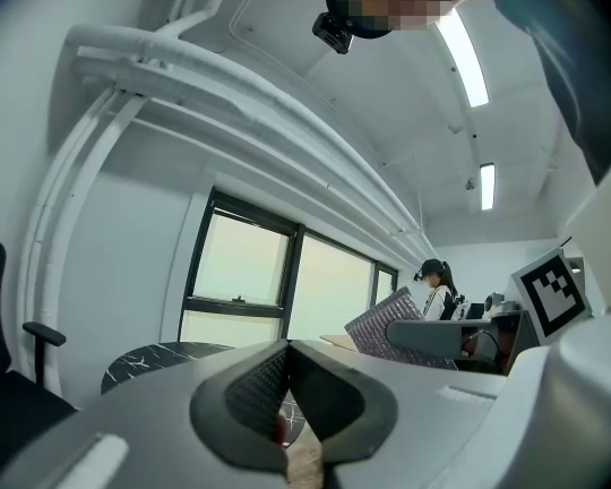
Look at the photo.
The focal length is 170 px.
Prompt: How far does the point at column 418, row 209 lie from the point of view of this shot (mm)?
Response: 3258 mm

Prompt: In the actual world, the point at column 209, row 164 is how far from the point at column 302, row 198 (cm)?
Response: 77.0 cm

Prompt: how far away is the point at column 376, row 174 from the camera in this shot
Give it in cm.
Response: 121.2 cm

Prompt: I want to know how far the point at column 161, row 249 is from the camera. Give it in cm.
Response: 73.6 cm

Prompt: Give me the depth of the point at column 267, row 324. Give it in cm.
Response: 145.2 cm

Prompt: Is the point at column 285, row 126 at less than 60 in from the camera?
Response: Yes

